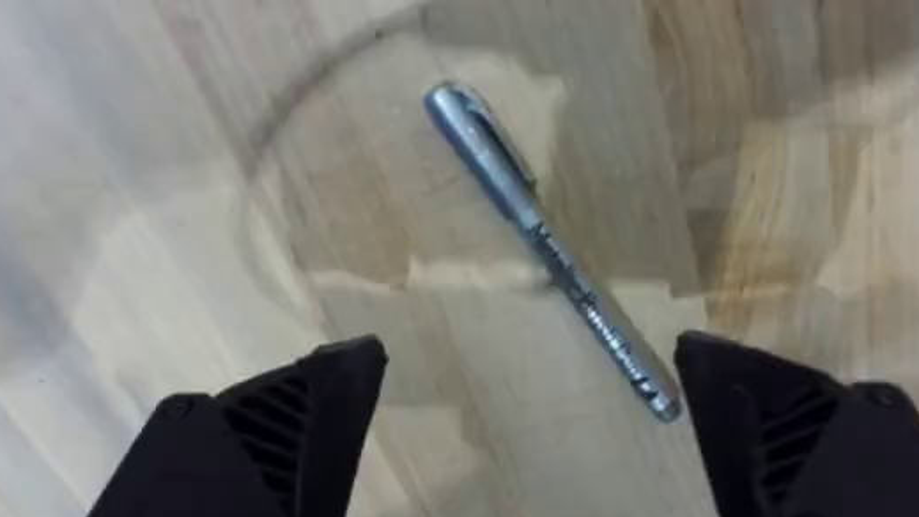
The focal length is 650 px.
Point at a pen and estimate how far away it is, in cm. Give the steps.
Position in the image: (549, 248)
Opposite edges: (438, 85), (681, 409)
Span in the image = sqrt((681 - 438)^2 + (409 - 85)^2) = 405 px
Real span: about 14.0 cm
Depth = focal length * real span / span in the image = 650 * 14.0 / 405 = 22.5 cm
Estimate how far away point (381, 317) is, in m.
0.23
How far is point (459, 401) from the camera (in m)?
0.25
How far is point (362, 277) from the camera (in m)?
0.23
